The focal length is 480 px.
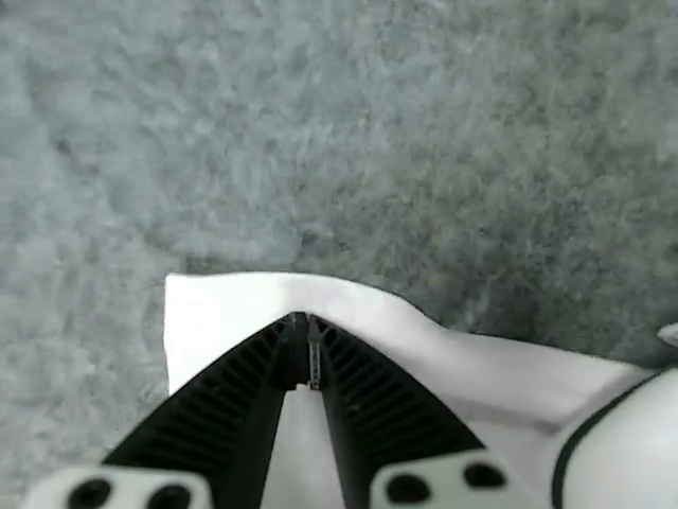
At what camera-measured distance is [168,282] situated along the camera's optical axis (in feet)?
0.420

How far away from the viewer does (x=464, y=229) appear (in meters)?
0.121

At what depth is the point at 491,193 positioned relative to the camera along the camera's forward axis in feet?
0.387

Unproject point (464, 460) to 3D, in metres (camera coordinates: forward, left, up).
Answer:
(0.078, -0.022, -0.034)

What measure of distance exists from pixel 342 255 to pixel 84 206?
0.217 ft

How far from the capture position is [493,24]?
10.6 cm

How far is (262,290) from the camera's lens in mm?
129

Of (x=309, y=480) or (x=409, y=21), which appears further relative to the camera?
(x=309, y=480)

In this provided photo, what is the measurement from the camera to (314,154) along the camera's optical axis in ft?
0.390

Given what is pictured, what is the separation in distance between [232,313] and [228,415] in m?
0.042

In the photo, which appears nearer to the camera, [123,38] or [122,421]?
[123,38]

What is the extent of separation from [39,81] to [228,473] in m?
0.096

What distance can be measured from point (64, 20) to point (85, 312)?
0.072 meters

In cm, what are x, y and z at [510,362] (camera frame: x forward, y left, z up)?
(12.6, -4.8, -3.0)

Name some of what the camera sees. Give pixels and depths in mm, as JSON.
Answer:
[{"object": "shirt", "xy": [224, 319], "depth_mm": 132}]

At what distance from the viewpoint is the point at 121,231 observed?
0.123 metres

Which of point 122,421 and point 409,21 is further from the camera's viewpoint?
point 122,421

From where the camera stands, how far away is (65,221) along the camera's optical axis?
122mm
